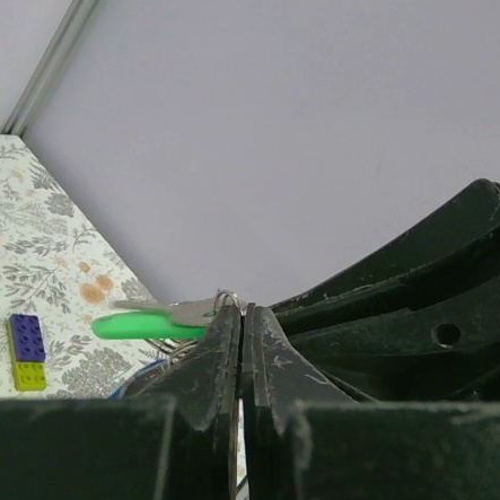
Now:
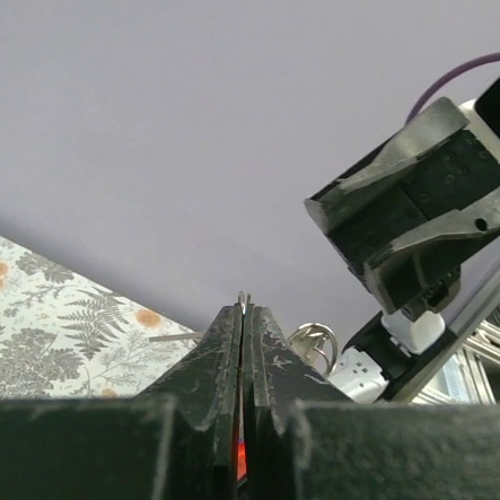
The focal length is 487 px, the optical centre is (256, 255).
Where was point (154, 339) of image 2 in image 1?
hidden
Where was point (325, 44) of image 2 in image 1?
hidden
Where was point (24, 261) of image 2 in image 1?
[128, 285]
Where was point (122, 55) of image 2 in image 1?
[293, 141]
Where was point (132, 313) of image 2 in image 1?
hidden
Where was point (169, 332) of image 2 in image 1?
hidden
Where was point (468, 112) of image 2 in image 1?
moved
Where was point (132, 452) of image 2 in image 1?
on the gripper
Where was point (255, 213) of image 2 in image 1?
hidden
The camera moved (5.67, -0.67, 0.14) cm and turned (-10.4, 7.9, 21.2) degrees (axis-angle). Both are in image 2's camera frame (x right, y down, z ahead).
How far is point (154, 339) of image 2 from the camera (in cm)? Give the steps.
Same point in image 1: hidden, so can't triangulate
Depth by eye ≈ 74.6 cm
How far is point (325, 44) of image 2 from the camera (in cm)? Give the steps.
Same point in image 1: hidden, so can't triangulate
Depth by eye ≈ 61.1 cm
